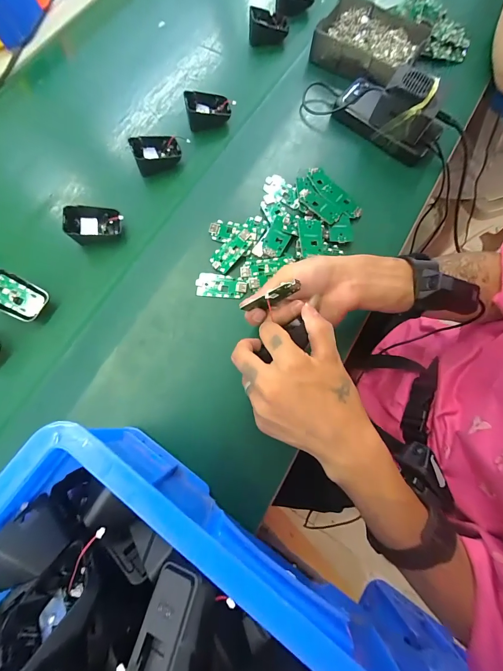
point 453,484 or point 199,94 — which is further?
point 199,94

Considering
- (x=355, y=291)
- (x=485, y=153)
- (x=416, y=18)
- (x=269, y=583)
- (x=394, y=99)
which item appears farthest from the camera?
(x=485, y=153)

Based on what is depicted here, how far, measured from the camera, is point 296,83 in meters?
0.476

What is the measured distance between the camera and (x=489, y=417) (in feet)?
1.069

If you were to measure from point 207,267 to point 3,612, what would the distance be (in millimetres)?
362

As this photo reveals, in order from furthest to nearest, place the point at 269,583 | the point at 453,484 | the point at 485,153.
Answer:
the point at 485,153
the point at 453,484
the point at 269,583

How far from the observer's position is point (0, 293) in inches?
14.18

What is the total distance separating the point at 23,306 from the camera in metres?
0.365

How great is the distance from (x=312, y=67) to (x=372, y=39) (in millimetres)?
103

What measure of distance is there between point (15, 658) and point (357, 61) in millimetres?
772

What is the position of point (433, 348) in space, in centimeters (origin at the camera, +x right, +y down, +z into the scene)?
(27.3, 1.5, 47.1)

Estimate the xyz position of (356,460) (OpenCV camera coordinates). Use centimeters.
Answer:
(8.4, 9.9, 25.5)

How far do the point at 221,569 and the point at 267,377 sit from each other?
130mm

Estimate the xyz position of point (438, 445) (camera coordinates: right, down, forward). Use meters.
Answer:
(0.229, 0.132, 0.390)

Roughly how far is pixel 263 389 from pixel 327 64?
0.566 m

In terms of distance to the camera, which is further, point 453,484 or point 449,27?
point 449,27

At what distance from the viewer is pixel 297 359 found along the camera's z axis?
246mm

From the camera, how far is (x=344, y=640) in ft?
0.679

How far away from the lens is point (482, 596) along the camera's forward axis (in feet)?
0.878

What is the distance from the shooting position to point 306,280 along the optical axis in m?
0.307

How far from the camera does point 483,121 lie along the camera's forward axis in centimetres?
60.2

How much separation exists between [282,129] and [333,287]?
0.311m
